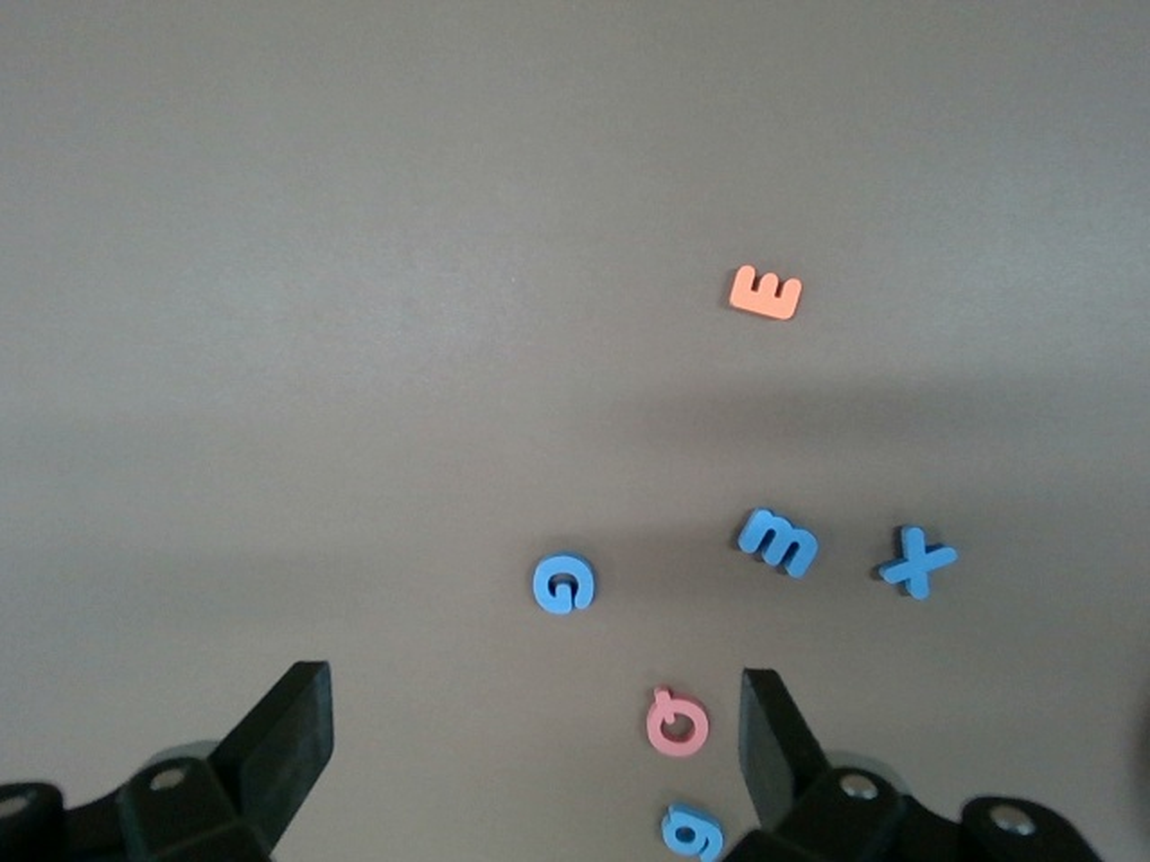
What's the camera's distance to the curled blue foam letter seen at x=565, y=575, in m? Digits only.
0.371
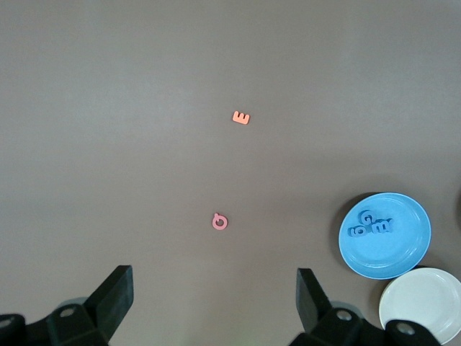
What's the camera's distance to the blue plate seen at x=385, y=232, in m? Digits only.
0.613
